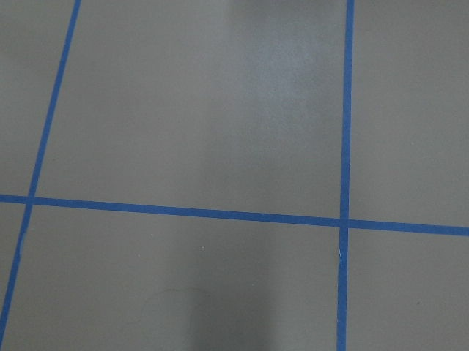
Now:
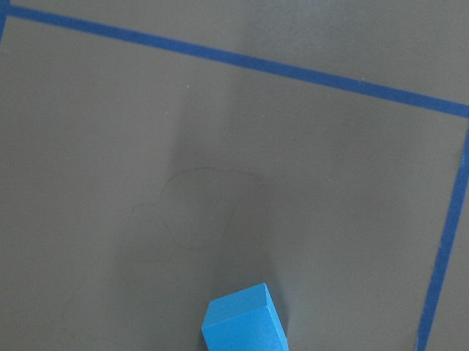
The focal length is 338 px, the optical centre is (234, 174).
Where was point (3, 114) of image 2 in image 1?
[31, 270]
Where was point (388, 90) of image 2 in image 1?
[282, 216]
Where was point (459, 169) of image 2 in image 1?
[341, 263]
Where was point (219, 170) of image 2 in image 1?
[177, 289]
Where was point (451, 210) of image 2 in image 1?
[342, 294]
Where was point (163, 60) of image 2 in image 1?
[134, 218]
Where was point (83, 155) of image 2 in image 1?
[85, 291]
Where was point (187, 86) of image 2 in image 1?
[151, 233]
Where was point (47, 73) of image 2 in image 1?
[60, 238]
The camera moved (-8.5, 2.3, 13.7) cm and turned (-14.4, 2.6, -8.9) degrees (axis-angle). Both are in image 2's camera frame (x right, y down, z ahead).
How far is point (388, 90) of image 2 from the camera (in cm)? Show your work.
Same point in image 1: (282, 216)
Lens distortion: small
With the camera's turn undone = (282, 216) rotated by (14.4, -2.6, 8.9) degrees = (266, 137)
Shift in x = 266 - 388 = -122 px
Pixels from centre = 266 - 234 = 32 px
Depth = (focal length * move right - pixels from centre * move ahead) / shift = (338 * (-8.5) - 32 * 13.7) / (-122) = (-2873 - 438.4) / (-122) = -3311.4 / (-122) = 27.1 cm
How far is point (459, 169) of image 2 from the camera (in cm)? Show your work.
Same point in image 1: (341, 263)
Lens distortion: small
With the camera's turn undone = (341, 263) rotated by (14.4, -2.6, 8.9) degrees = (313, 189)
Shift in x = 313 - 459 = -146 px
Pixels from centre = 313 - 234 = 79 px
Depth = (focal length * move right - pixels from centre * move ahead) / shift = (338 * (-8.5) - 79 * 13.7) / (-146) = (-2873 - 1082.3) / (-146) = -3955.3 / (-146) = 27.1 cm
